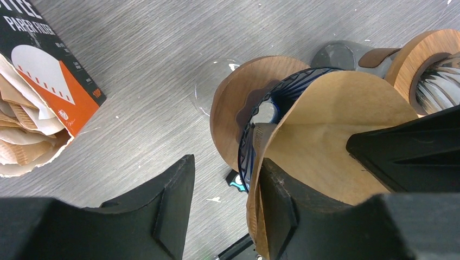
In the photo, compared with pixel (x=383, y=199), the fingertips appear higher.
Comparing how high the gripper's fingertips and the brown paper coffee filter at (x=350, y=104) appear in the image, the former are lower.
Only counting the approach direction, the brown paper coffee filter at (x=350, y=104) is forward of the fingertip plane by 19 millimetres.
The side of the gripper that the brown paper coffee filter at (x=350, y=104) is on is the right.
